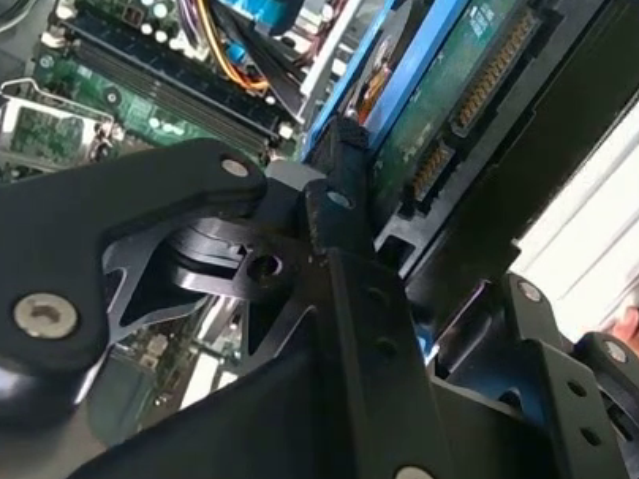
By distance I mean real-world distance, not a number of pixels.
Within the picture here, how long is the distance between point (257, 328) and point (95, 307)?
3.9 centimetres

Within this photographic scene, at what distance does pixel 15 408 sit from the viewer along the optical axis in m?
0.07

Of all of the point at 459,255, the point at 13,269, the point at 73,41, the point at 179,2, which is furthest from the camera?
the point at 73,41

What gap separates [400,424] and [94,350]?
3.4 centimetres

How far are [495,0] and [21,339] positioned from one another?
100 mm

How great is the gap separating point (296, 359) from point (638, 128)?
388mm

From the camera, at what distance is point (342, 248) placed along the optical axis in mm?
105

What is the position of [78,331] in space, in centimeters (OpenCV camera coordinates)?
(-2.6, 1.0, 6.9)

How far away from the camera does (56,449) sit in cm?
6.7

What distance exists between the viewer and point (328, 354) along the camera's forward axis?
0.08 meters

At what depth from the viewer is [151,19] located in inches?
14.49

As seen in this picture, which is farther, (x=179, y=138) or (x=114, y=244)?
(x=179, y=138)

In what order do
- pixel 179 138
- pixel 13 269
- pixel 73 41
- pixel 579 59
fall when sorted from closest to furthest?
pixel 13 269 < pixel 579 59 < pixel 73 41 < pixel 179 138

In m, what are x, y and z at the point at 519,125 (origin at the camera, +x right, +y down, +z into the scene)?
(0.036, -0.021, 0.111)

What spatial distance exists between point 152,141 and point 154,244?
0.34m

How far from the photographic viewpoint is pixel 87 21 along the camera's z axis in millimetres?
363

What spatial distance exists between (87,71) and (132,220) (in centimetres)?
34.5

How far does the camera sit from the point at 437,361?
126mm

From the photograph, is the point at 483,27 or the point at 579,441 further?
the point at 483,27

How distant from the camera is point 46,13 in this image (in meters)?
0.39

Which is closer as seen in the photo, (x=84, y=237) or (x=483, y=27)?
(x=84, y=237)

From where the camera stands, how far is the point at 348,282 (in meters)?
0.09

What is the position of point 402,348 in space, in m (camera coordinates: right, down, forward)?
(0.011, 0.014, 0.082)
